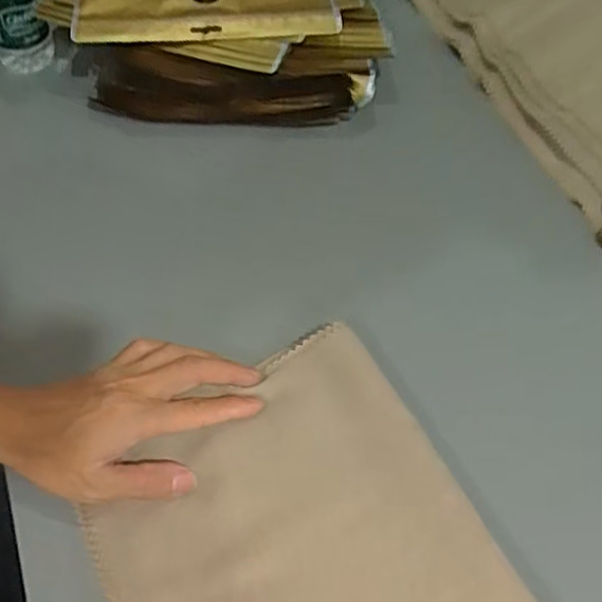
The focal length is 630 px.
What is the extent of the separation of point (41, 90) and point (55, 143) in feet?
0.172

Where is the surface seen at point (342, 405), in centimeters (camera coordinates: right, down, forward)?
(2.6, 7.2, 41.3)

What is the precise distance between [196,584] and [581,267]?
42.8 cm

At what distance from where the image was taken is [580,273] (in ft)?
1.882

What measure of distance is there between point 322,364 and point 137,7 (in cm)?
40.7

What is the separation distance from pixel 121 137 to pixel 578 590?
562 mm

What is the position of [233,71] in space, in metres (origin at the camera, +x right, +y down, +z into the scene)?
(-0.064, -0.203, 0.596)

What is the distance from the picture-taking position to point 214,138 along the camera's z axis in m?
0.625

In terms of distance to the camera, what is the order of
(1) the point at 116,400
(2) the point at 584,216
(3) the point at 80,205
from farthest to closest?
1. (3) the point at 80,205
2. (2) the point at 584,216
3. (1) the point at 116,400

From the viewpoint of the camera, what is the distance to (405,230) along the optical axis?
2.146 feet

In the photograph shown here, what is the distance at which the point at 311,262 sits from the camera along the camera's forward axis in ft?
2.256

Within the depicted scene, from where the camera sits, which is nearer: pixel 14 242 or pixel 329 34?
pixel 329 34

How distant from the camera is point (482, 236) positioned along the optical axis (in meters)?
0.637

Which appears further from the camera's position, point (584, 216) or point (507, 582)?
point (584, 216)

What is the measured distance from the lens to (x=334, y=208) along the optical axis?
649mm

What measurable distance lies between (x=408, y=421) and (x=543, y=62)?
56.0 centimetres

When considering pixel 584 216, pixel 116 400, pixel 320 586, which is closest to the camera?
pixel 320 586

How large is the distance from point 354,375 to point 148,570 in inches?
7.21

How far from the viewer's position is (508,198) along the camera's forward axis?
2.033ft

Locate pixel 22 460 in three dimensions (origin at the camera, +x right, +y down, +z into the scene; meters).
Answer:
(-0.171, 0.099, 0.364)

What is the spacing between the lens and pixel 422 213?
646 mm

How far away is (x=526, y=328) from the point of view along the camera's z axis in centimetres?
59.3

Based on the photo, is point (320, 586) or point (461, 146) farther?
point (461, 146)
